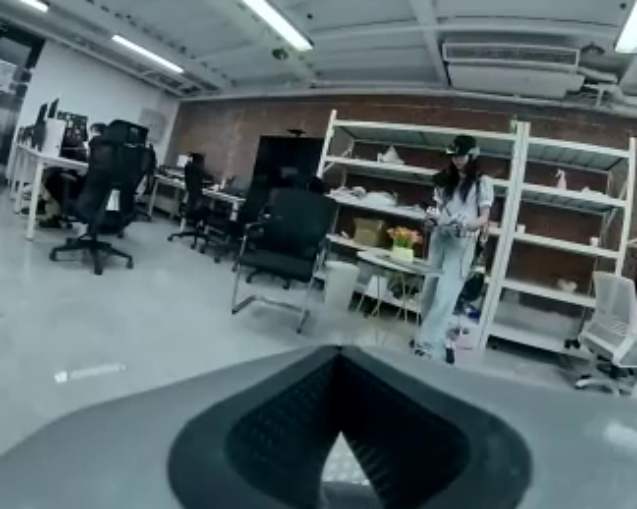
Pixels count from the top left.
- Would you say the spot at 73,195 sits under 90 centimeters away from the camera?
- No
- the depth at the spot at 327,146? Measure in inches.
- 124 inches
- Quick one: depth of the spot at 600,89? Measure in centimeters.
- 181 centimeters
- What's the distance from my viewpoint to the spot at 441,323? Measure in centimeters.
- 201 centimeters
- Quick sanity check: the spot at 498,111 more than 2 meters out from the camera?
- Yes
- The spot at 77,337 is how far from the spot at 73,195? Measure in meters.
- 1.38 meters
